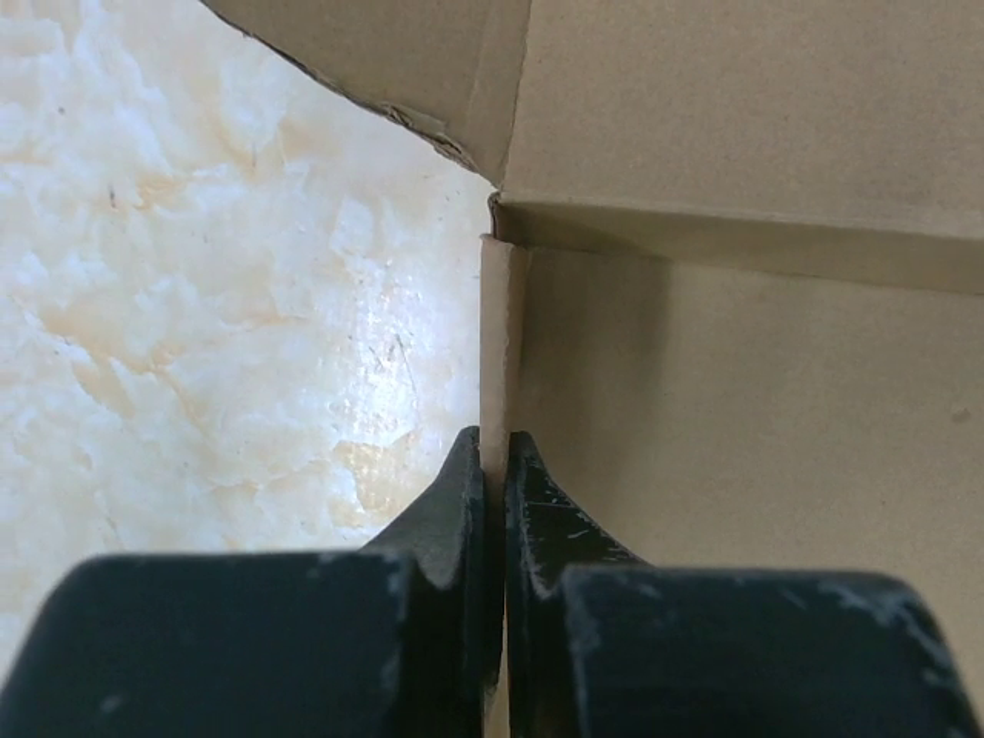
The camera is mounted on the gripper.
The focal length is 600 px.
### Tell me which way, left or right, the TCP should go for the box at (766, 414).
right

### Suppose you drive the end effector forward by 3 cm. Would you still come up short of the box at (766, 414)? Write 1 for yes and 0 for no.
0

